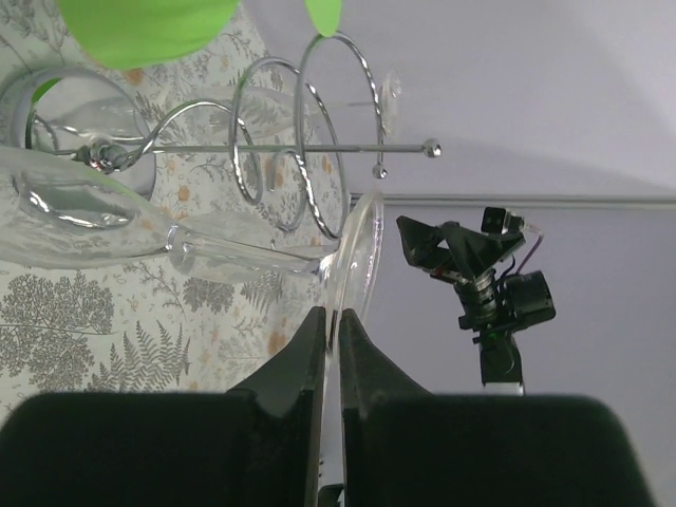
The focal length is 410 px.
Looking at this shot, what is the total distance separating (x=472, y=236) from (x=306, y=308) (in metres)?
0.488

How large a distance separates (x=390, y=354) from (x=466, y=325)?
53.0 cm

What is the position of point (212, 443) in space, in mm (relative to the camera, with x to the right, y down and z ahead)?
(-10, 14, 32)

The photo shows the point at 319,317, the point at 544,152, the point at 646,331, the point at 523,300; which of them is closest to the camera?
the point at 319,317

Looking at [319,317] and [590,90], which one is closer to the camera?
[319,317]

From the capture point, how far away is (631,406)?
0.933 m

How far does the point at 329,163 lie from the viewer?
1012 millimetres

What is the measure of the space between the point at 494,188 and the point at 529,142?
234mm

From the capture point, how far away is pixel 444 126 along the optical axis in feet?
2.810

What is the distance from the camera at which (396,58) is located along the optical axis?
690mm

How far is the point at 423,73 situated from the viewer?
0.715 m

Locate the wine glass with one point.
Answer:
(158, 245)

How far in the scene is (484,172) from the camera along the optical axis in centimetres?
102.3

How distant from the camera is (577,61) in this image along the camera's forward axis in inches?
25.05

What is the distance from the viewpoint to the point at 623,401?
93.9cm

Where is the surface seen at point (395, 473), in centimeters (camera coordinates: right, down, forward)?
(0.4, 1.7, 3.2)

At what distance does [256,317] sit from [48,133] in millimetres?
435

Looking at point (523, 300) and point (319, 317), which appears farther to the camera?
point (523, 300)
